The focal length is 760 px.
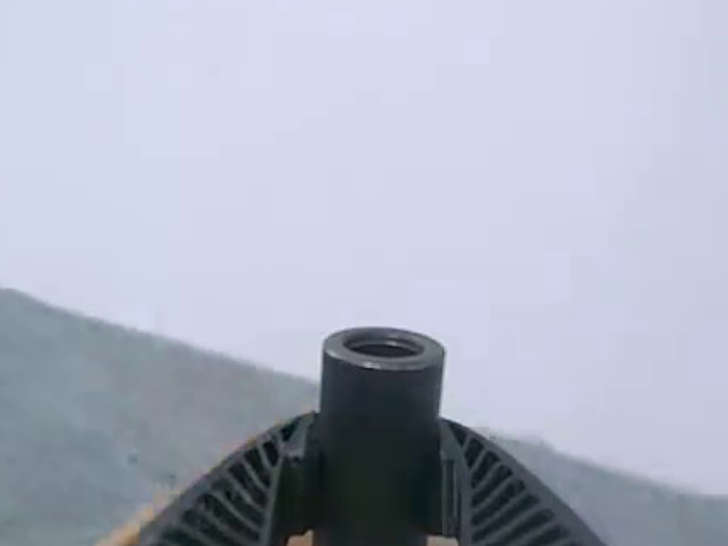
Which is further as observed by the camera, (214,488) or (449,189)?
(449,189)

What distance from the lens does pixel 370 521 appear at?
4.55 inches

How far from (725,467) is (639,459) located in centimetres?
3.9

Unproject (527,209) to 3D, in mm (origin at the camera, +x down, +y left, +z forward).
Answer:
(-29, -75, 343)

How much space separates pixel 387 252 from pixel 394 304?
2.6 centimetres

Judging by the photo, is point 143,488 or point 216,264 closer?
point 143,488

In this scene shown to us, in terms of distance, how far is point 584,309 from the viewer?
0.35m

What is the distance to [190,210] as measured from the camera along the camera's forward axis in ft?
1.28

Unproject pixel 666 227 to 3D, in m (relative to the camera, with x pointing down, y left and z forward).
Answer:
(-0.020, -0.134, 0.328)

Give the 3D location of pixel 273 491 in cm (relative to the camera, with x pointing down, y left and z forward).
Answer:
(2.9, 1.2, 10.3)

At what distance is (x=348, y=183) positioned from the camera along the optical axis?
364mm

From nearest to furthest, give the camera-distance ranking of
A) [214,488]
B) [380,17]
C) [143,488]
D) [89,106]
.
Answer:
1. [214,488]
2. [143,488]
3. [380,17]
4. [89,106]

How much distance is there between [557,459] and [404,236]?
0.13m

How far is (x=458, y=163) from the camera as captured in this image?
1.137 ft

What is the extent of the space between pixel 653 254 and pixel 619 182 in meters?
0.04

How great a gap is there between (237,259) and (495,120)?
147 mm

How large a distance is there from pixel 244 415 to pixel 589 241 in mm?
178

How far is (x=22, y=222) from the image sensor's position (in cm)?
41.9

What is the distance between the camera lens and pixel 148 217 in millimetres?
398

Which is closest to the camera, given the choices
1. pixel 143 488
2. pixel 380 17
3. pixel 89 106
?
pixel 143 488

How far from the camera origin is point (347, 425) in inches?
4.46

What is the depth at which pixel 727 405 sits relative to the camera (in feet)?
1.12
